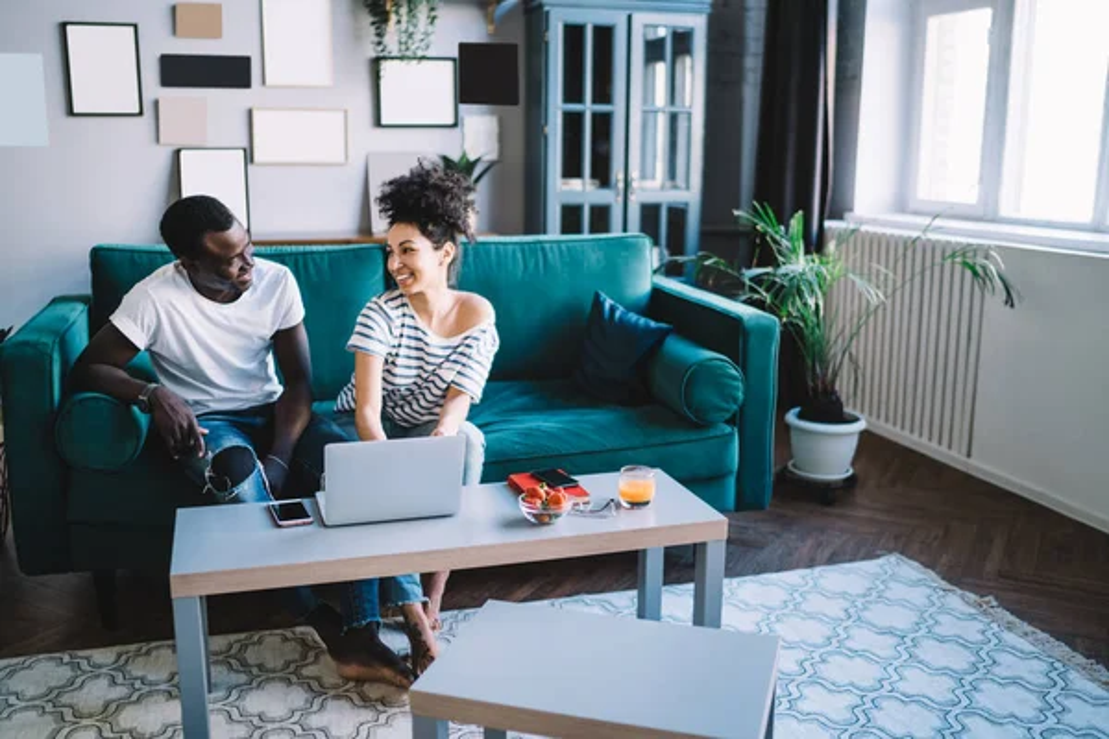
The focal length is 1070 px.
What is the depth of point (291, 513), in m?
1.901
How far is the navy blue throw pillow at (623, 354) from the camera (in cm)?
303.9
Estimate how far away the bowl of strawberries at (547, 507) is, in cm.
188.8
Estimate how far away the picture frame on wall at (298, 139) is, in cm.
432.8
